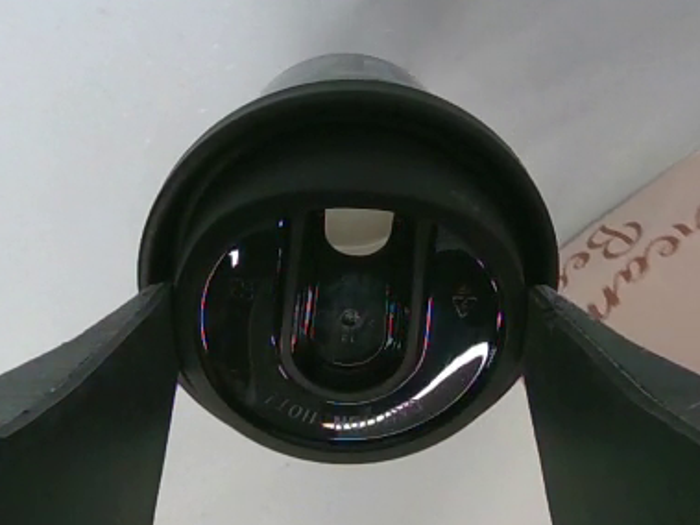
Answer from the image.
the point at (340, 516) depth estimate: 36 centimeters.
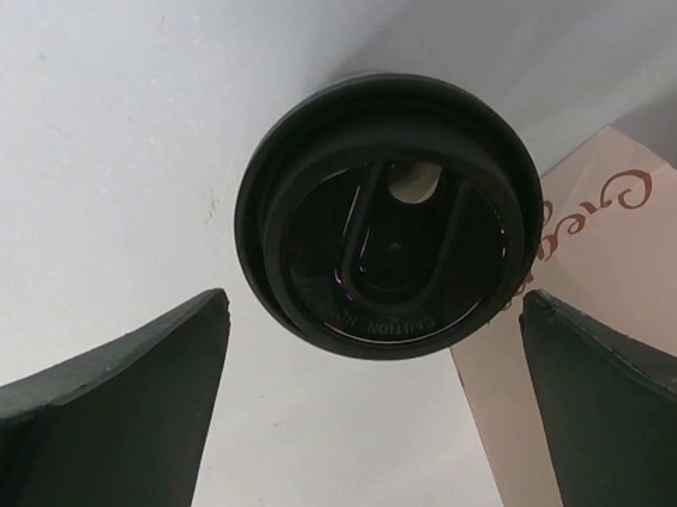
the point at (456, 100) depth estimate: 14 centimeters.
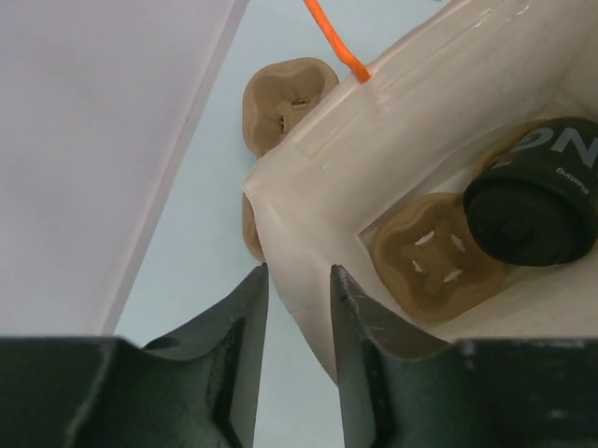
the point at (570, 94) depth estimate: 29 centimeters.
